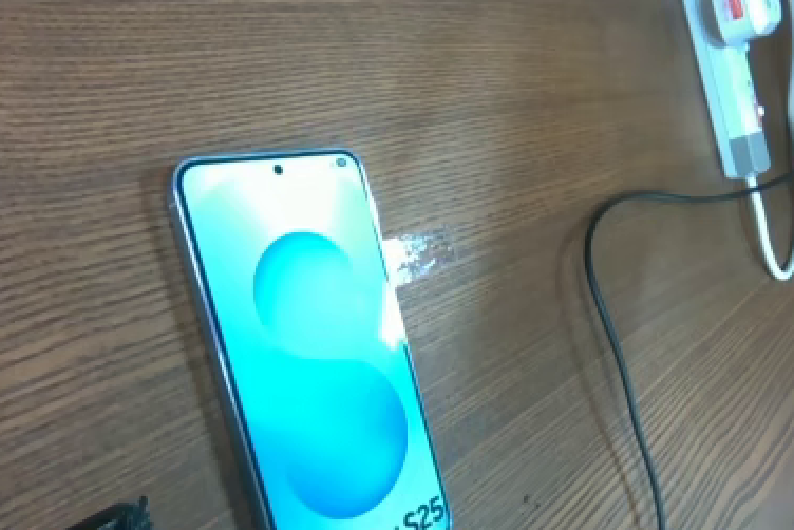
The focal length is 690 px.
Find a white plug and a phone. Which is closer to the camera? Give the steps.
White plug: pixel (748, 11), depth ≈ 49.2 cm
Phone: pixel (279, 226), depth ≈ 21.6 cm
Depths: 21.6 < 49.2
Closer: phone
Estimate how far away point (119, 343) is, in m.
0.182
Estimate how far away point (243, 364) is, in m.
0.201
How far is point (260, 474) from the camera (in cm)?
20.0
